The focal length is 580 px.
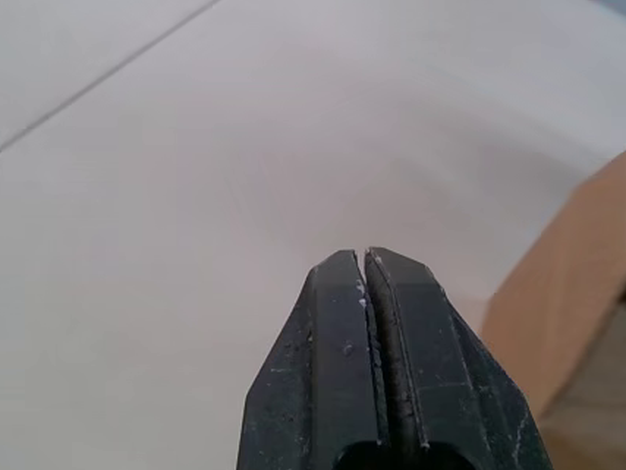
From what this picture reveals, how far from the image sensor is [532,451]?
0.200 ft

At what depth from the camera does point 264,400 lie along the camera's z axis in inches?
2.61

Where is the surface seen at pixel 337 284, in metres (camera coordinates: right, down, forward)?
(0.003, 0.007, 0.080)

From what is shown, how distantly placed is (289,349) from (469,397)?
22mm

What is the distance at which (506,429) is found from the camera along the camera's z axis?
0.203 ft

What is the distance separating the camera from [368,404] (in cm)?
6.2

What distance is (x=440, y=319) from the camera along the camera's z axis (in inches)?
2.81

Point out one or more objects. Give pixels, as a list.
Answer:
- box (615,267)

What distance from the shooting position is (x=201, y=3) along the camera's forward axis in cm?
35.6

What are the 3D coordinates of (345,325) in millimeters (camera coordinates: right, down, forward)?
(4, 11, 72)

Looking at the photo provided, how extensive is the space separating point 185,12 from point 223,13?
0.97 inches

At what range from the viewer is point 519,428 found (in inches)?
2.47

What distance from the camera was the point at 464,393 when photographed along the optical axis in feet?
0.205

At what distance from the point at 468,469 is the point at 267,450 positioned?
0.020 m
